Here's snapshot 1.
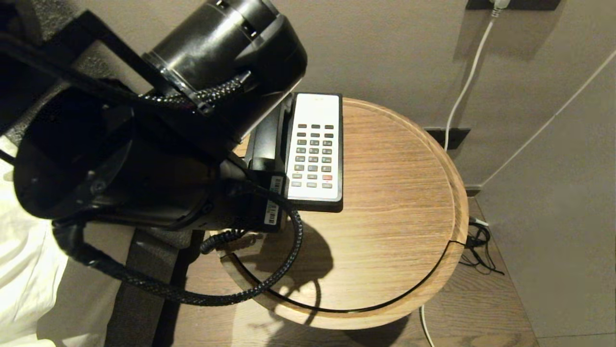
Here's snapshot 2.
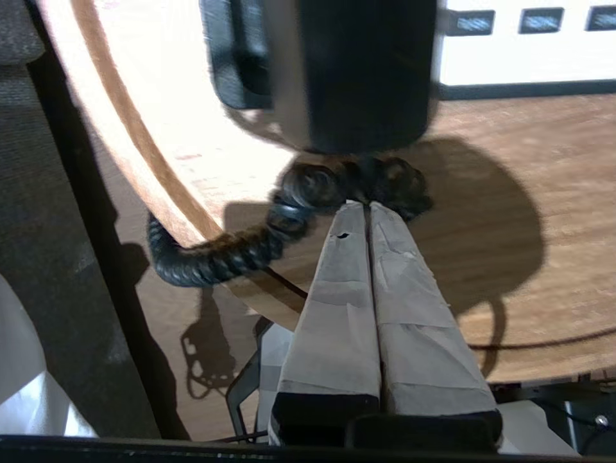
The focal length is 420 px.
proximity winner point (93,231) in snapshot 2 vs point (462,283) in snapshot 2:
Point (462,283) in snapshot 2.
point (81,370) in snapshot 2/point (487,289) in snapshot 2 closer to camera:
Point (487,289) in snapshot 2.
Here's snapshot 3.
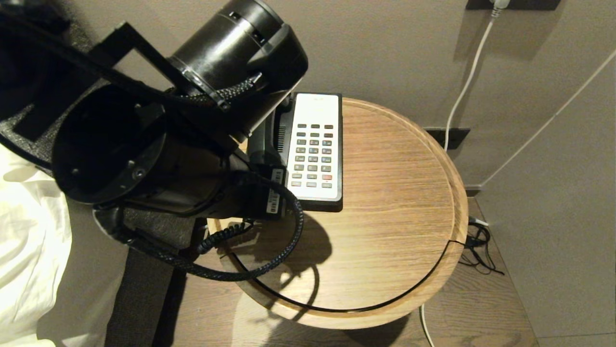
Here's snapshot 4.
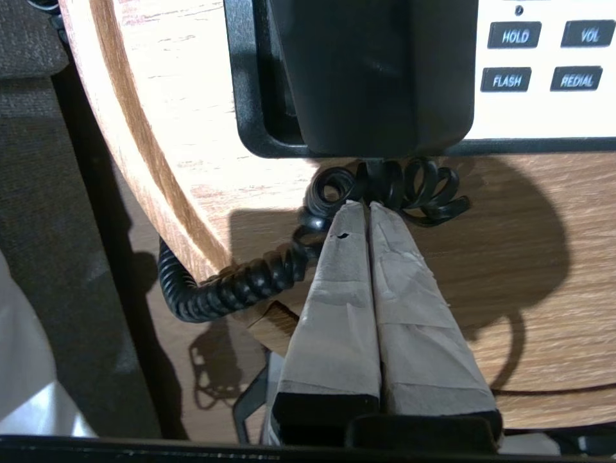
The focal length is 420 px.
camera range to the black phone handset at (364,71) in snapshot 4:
98 mm.
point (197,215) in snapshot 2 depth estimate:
183 mm.
